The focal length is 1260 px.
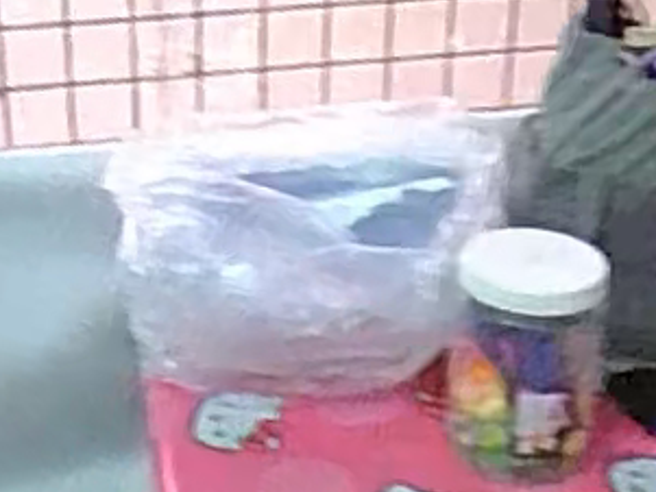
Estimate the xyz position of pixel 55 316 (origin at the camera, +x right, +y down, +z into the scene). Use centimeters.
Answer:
(-23.7, 6.2, 108.2)

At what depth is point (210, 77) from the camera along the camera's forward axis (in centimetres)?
105.5

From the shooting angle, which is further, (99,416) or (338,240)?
(99,416)

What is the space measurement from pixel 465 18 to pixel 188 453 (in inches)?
17.73

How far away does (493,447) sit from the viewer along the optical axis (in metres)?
0.916

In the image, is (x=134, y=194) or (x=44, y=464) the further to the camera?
(x=44, y=464)

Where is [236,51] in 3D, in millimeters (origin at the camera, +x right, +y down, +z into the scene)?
(-78, -166, 1065)

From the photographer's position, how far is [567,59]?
3.456 ft

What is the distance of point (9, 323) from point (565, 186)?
0.481 metres

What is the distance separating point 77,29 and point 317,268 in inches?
11.75

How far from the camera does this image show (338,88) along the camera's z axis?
109.9 centimetres

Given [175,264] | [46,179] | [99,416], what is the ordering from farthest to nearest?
[99,416] → [46,179] → [175,264]

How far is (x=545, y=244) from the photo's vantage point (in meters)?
0.903

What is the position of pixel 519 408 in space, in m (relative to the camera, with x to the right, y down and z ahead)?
(0.131, 0.112, 0.899)

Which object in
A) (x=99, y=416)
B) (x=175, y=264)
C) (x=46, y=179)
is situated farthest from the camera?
(x=99, y=416)

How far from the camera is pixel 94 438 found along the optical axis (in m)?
1.134

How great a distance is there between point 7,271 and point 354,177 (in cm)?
30.6

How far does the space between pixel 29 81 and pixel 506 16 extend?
1.370 ft

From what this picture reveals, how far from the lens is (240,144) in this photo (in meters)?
1.035

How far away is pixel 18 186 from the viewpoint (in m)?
1.024

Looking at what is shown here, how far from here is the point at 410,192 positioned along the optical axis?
1.041 m

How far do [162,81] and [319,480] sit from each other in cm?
36.5
